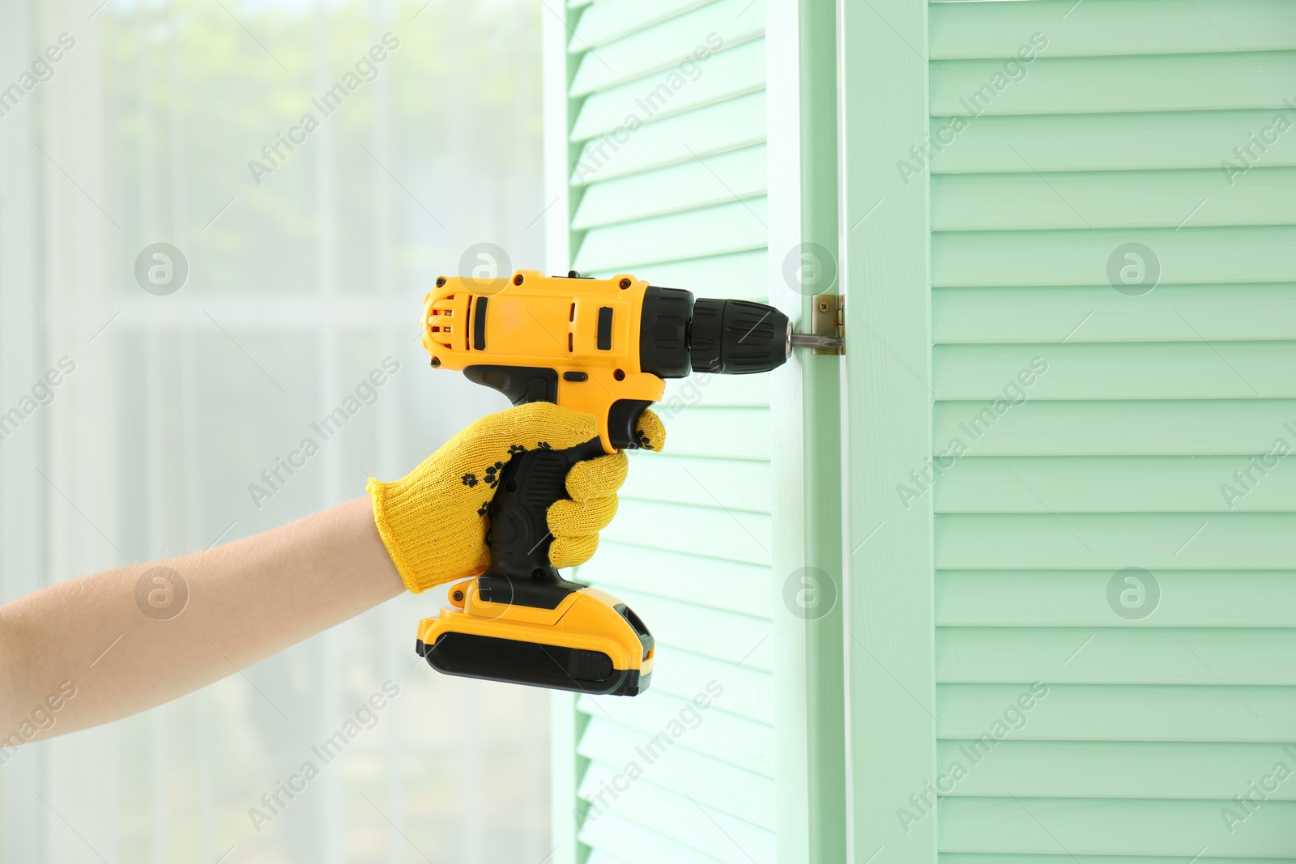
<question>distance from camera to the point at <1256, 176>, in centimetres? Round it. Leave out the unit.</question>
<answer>43</answer>
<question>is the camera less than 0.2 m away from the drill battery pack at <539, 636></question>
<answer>no</answer>
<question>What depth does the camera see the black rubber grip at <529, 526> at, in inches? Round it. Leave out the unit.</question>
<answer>19</answer>
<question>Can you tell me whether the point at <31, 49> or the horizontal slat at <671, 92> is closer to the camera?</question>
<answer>horizontal slat at <671, 92></answer>
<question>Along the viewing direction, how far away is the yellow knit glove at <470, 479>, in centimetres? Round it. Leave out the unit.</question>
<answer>48</answer>
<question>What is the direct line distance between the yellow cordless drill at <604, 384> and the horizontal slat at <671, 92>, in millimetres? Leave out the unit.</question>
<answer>190</answer>
